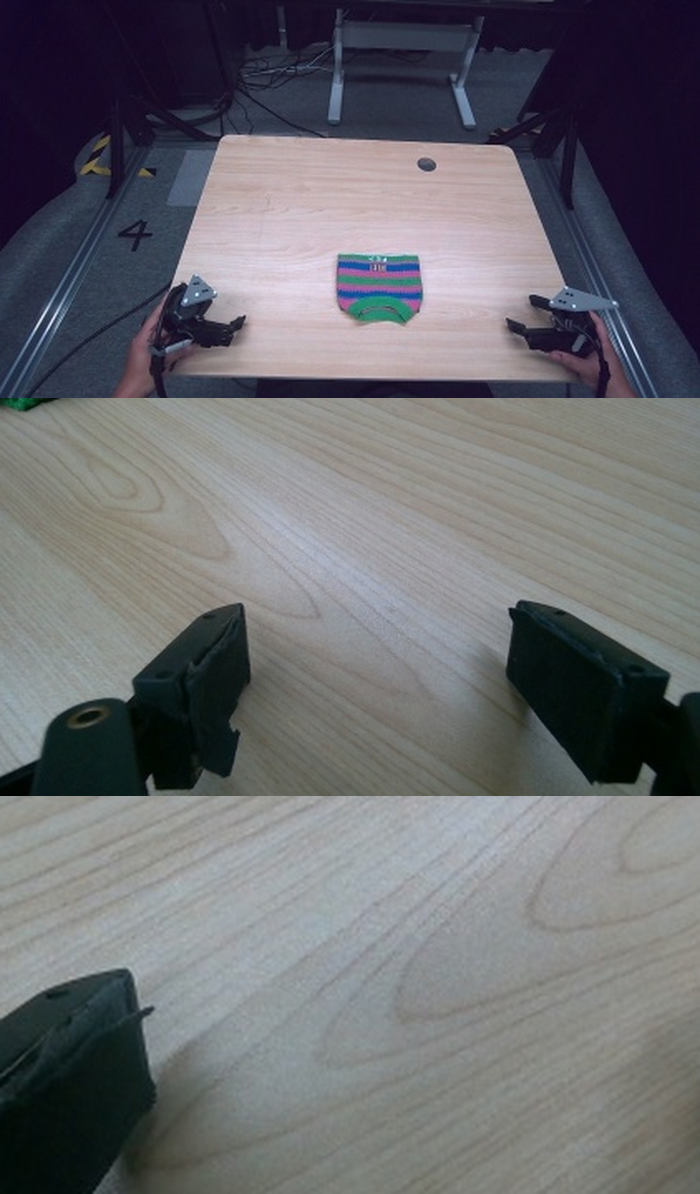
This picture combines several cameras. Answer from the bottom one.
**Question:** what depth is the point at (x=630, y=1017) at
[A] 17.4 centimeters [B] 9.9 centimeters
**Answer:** [B] 9.9 centimeters

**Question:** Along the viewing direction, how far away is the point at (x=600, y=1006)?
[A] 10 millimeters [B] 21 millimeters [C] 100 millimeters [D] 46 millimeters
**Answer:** [C] 100 millimeters

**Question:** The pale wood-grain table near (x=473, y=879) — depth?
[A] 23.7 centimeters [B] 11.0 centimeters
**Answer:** [B] 11.0 centimeters

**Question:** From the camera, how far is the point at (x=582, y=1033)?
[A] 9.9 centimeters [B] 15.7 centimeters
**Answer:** [A] 9.9 centimeters

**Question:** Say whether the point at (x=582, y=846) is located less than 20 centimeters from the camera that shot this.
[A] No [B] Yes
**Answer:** [B] Yes

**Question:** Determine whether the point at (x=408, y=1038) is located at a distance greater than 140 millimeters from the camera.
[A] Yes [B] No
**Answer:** [B] No

